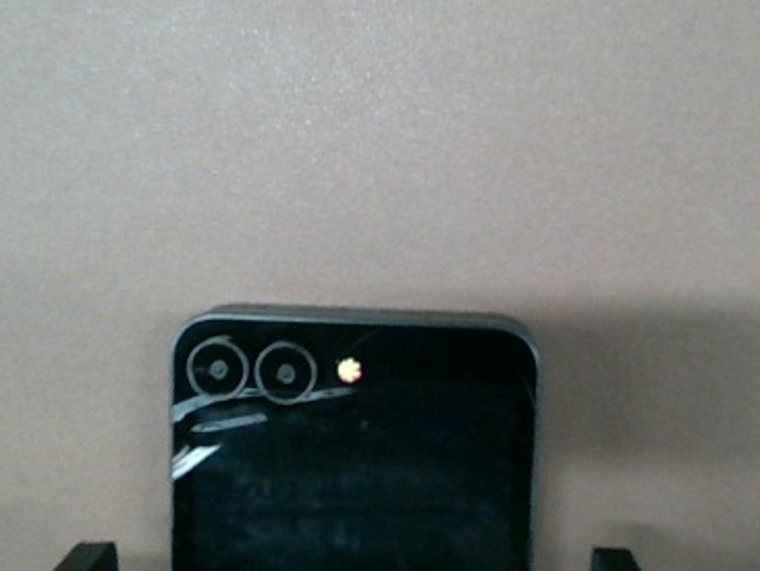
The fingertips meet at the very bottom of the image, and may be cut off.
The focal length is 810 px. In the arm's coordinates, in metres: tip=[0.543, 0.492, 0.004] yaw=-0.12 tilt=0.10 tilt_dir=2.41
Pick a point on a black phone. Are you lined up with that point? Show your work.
Black phone: at (351, 518)
Going straight down, the gripper lands at: (361, 567)
Error right in the image ≈ -0.001 m
Error up in the image ≈ 0.013 m
Image right, in the arm's axes = (cos(yaw), sin(yaw)) = (cos(-0.12), sin(-0.12)) = (0.993, -0.120)
Image up, in the arm's axes = (-sin(yaw), cos(yaw)) = (0.120, 0.993)
Move = error right × image right + error up × image up = -0.001 × (0.993, -0.120) + 0.013 × (0.120, 0.993) = (0.001, 0.013) m
Goal = tip + move = (0.543, 0.492) + (0.001, 0.013) = (0.544, 0.505) m
Distance to move = √(0.001² + 0.013²) = 0.013 m
Lined up (within 0.02 m)? 0.013 < 0.02, so yes
